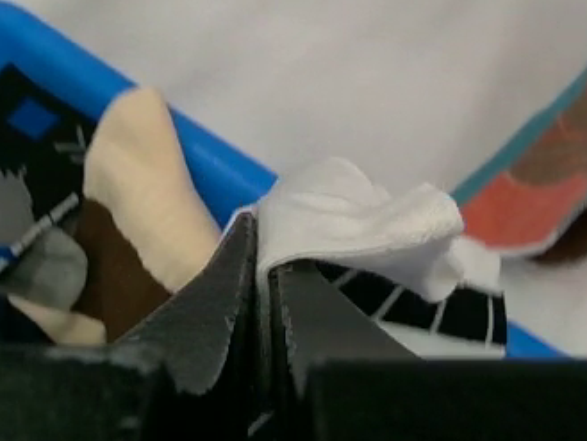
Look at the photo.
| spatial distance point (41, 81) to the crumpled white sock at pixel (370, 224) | 9.7 in |
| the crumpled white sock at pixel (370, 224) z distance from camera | 5.1 in |
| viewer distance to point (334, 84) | 19.7 in |
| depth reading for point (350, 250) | 4.9 in |
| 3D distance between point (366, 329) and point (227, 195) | 8.3 in |
